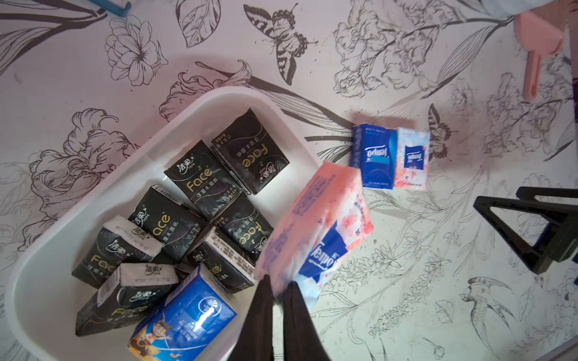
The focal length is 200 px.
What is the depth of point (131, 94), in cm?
20.5
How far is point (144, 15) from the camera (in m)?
0.21
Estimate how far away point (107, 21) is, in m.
0.20
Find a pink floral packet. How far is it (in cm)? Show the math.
Position in the image: (319, 225)
Opposite edges: (274, 294), (361, 179)
Apparent size = √((361 − 274)² + (294 − 179)²) = 144 px
Actual size ≈ 6.0 cm
Depth = focal length × actual size ÷ apparent size = 200 × 6.0 ÷ 144 = 8.3 cm
